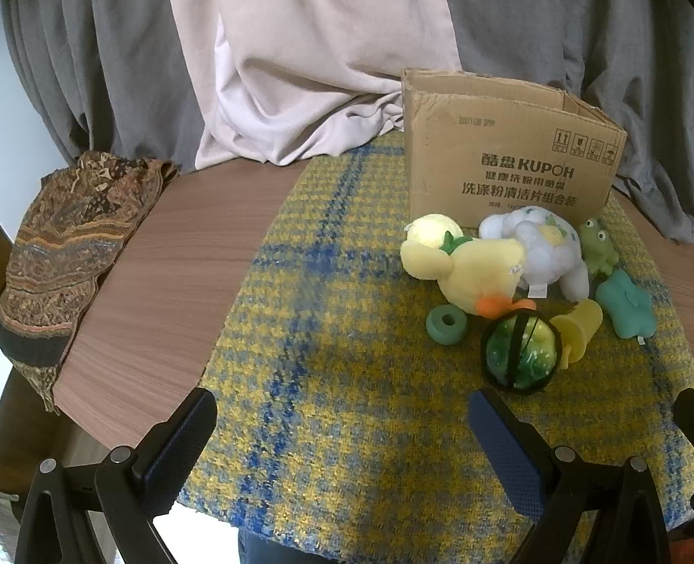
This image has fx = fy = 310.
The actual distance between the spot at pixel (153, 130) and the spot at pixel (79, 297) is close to forty-three centimetres.
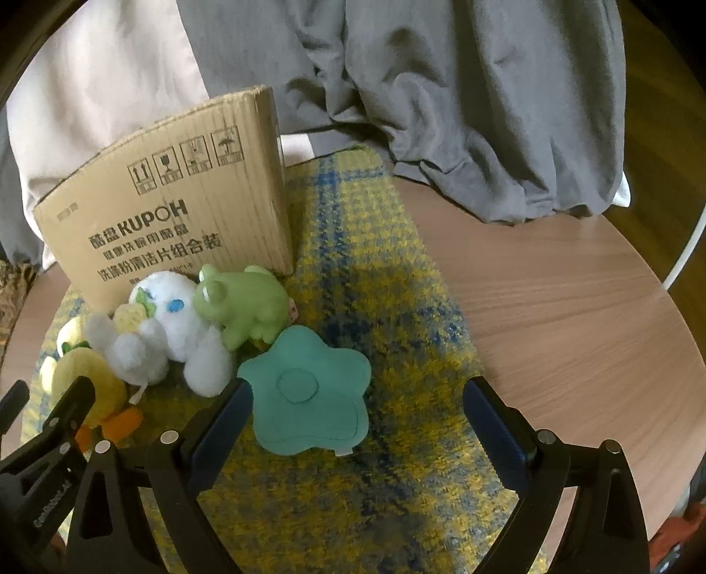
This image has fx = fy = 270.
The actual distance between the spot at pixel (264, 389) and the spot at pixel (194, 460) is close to eight centimetres.
